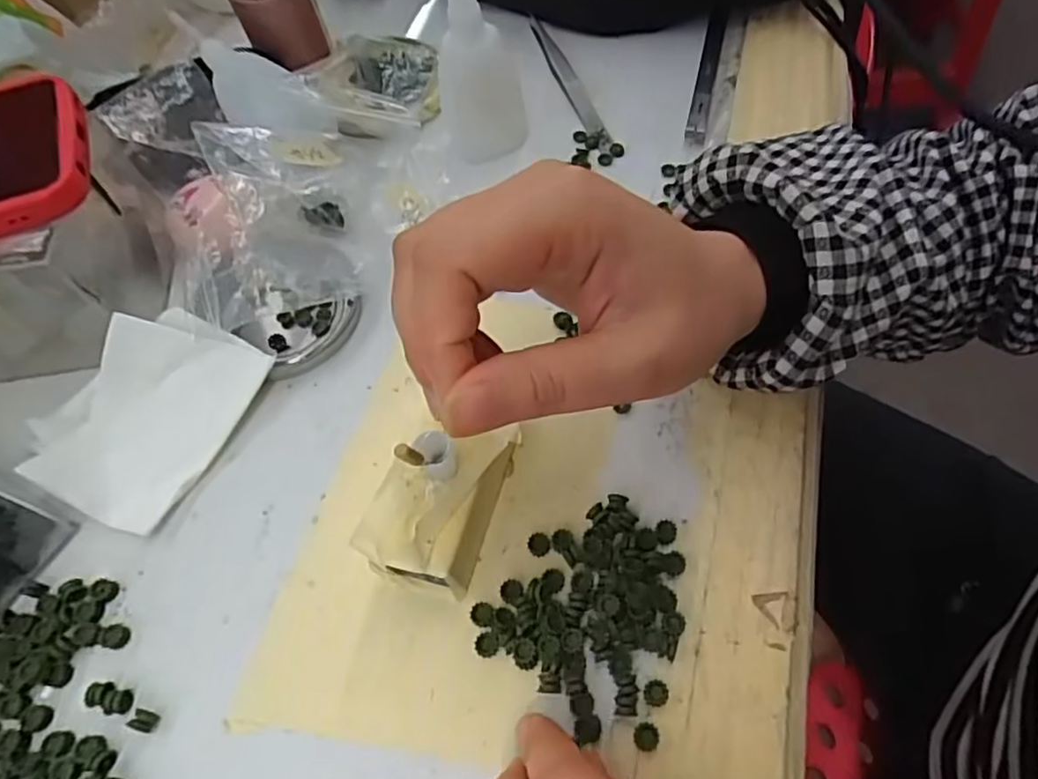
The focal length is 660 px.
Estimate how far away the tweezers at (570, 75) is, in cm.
39.5
